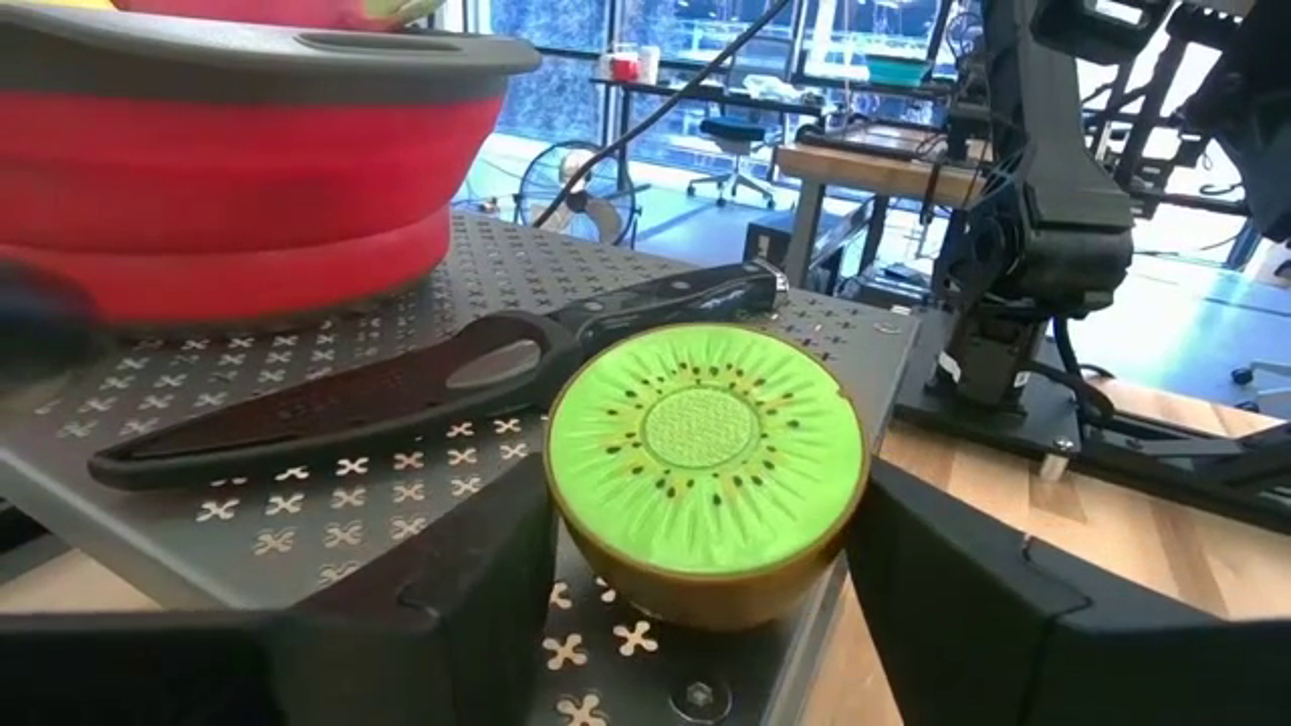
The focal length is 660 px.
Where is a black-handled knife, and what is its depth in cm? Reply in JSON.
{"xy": [404, 384], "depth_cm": 14.4}
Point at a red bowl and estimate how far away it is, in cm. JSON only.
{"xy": [245, 164], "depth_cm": 14.5}
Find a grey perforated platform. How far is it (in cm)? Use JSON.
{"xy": [263, 503], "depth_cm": 12.2}
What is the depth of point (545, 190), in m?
3.030
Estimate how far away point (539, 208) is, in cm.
302.2
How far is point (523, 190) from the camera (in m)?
3.030
